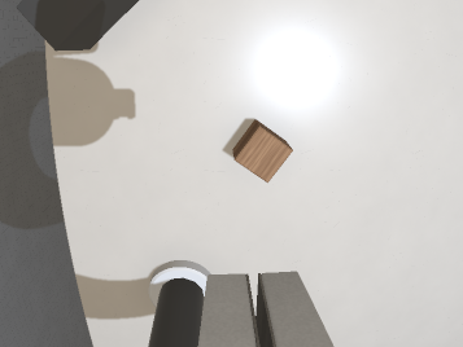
Lateral offset direction of the cube at (261,150) relative to the TCP: left or right?

Right, as far as I can tell.

Lateral offset direction of the point at (322,122) relative to the TCP: left or right?

Right, as far as I can tell.

Lateral offset direction of the point at (179,16) relative to the TCP: left or right?

Left, as far as I can tell.

Lateral offset direction of the point at (305,183) relative to the TCP: left or right?

Right, as far as I can tell.

would 30 inches of forward travel leave the gripper short of the cube at (261,150)
Yes or no?

no

Along the approach direction, how far must the gripper still advance to reach the point at (179,16)?

12.7 inches in the pointing direction.

